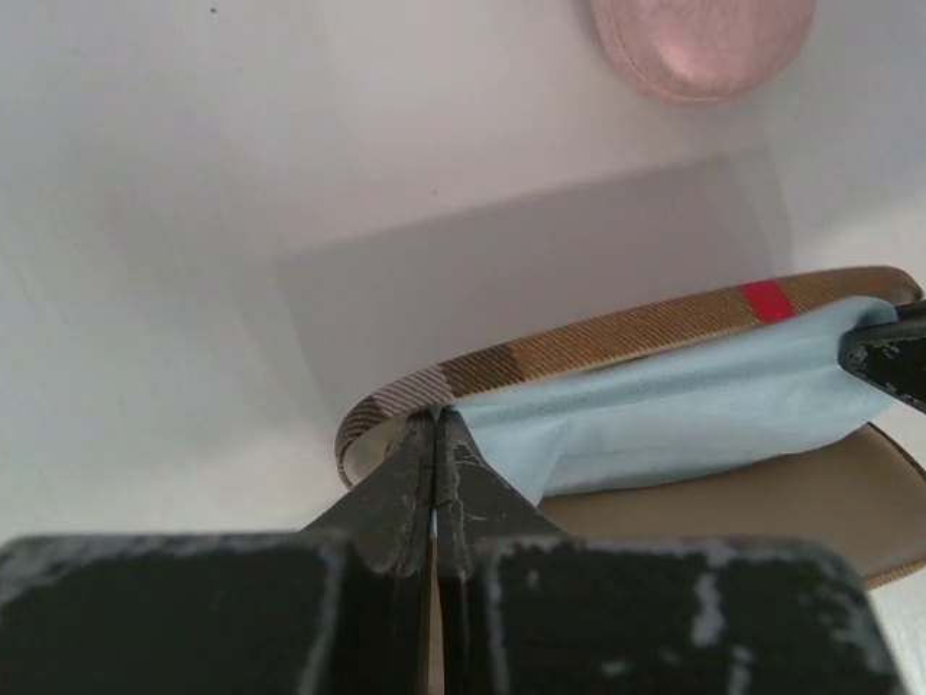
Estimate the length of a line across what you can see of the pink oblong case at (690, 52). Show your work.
True span ≈ 5.4 cm
Edge pixels: (604, 52), (797, 52)
Apparent span = 797 - 604 = 193 px
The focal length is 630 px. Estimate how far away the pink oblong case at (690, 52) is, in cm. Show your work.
Distance = focal length · true span / apparent span = 630 · 5.4 / 193 = 17.6 cm
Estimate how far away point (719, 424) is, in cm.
17.0
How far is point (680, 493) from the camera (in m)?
0.18
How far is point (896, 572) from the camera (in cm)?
15.5
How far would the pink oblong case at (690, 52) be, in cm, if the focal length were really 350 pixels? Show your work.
Distance = focal length · true span / apparent span = 350 · 5.4 / 193 = 9.8 cm
